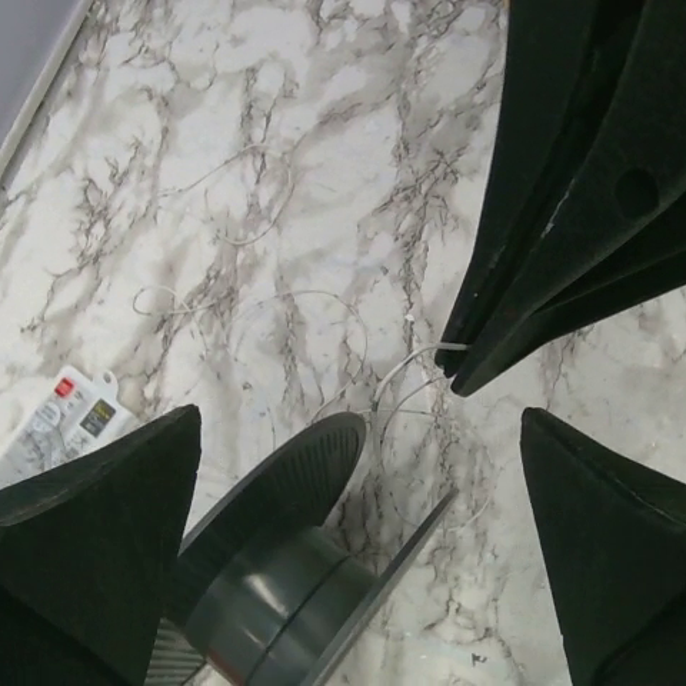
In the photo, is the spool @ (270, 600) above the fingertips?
no

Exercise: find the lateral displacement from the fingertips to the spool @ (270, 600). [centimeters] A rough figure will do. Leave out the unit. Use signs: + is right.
-4

